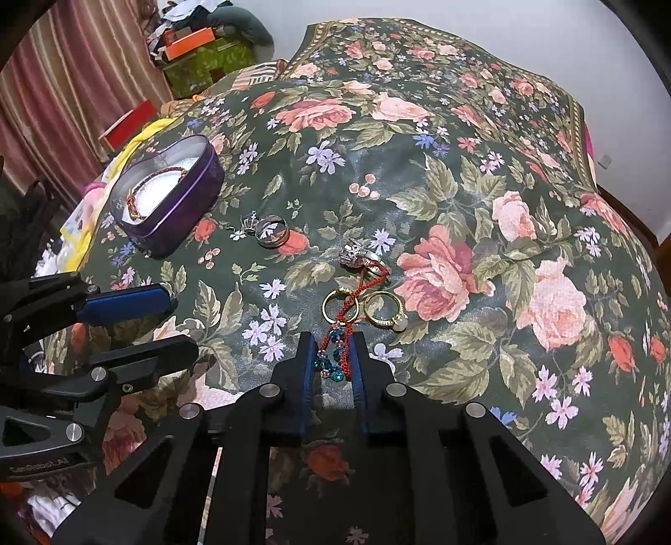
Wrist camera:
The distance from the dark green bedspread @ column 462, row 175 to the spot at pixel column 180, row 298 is 18.4 centimetres.
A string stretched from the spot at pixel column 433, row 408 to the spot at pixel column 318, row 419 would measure 5.4 centimetres.
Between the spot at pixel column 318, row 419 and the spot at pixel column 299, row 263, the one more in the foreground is the spot at pixel column 318, row 419.
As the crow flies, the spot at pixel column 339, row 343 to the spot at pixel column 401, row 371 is 3.1 centimetres.
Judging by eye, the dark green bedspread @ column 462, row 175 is 13.5 centimetres from the camera.
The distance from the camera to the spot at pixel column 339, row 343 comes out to 11.8 centimetres.
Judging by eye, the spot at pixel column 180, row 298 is 13.4 centimetres from the camera.
